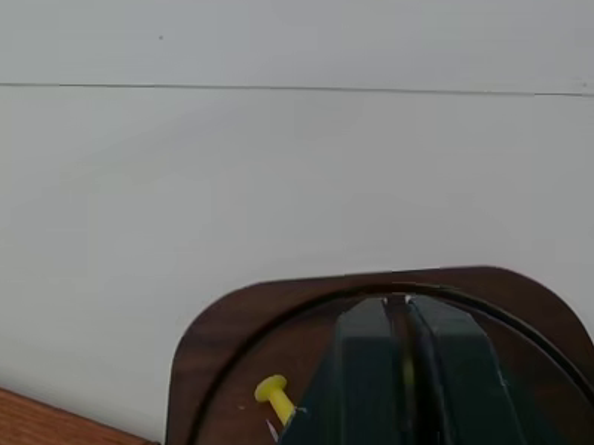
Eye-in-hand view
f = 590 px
Prompt: Of the surface at (511,95) and the yellow pushpin at (272,393), which lies nearer to the camera?
Response: the yellow pushpin at (272,393)

Prompt: Which of these two is further from the camera: the surface at (545,347), the surface at (532,442)?
Response: the surface at (545,347)

Prompt: Tell me which of the surface at (501,374) and the surface at (489,289) sits nearer to the lens.
Response: the surface at (501,374)

Prompt: is the surface at (472,113) further away than 42 centimetres from cam
Answer yes or no.
Response: no

Prompt: What depth would a depth sensor at the camera report for the dark brown tray at (214,355)? (in centimeters)
Response: roughly 13.9 centimetres

Prompt: Say the depth of the surface at (229,298). (in centimeters)
Response: roughly 14.6 centimetres

Prompt: Calculate the distance from the yellow pushpin at (272,393) to the dark brown tray at (214,355). (in centimeters)
Response: roughly 1.7 centimetres

